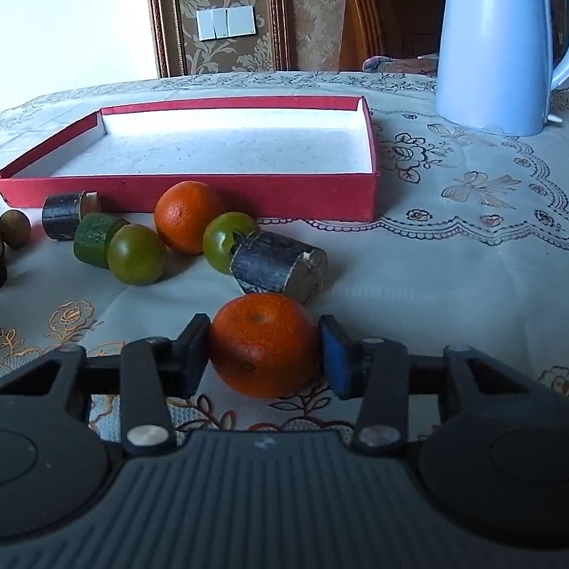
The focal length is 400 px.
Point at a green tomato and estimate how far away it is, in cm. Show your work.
Location: (218, 241)
Endpoints: (209, 263), (242, 213)
Apparent size = √((242 − 209)² + (263 − 213)²) = 60 px
True size ≈ 3.2 cm
Depth = focal length × true size / apparent size = 400 × 3.2 / 60 = 21.3 cm
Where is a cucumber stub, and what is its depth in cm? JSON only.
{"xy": [94, 233], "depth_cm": 21.8}
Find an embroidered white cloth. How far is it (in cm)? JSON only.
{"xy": [550, 250], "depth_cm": 20.3}
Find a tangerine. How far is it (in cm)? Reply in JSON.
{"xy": [262, 336], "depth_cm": 12.3}
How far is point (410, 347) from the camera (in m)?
0.161
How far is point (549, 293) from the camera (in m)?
0.173
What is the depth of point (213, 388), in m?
0.149
